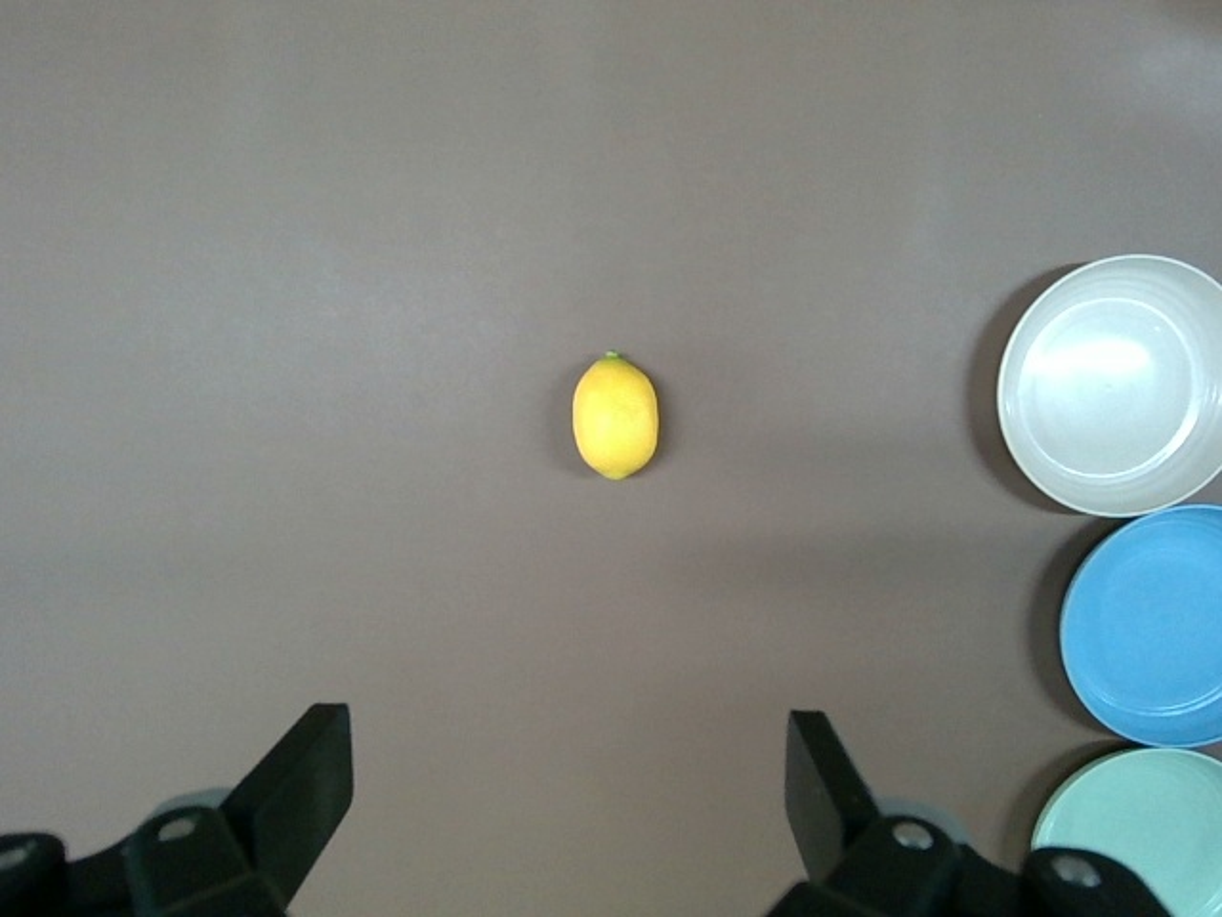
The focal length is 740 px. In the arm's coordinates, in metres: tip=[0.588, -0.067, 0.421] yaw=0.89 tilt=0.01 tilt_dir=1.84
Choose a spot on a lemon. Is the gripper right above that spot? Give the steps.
Lemon: at (613, 400)
Where the gripper would land: (602, 502)
Offset right in the image ≈ 0.011 m
Offset up in the image ≈ 0.080 m
Image right, in the arm's axes = (cos(yaw), sin(yaw)) = (cos(0.89), sin(0.89)) = (0.629, 0.777)
Image up, in the arm's axes = (-sin(yaw), cos(yaw)) = (-0.777, 0.629)
Move = offset right × image right + offset up × image up = 0.011 × (0.629, 0.777) + 0.080 × (-0.777, 0.629) = (-0.055, 0.059) m
New position = tip + move = (0.588, -0.067) + (-0.055, 0.059) = (0.533, -0.008) m
Length of the move = √((-0.055)² + 0.059²) = 0.081 m
Lined up (within 0.02 m)? 0.081 ≥ 0.02, so no
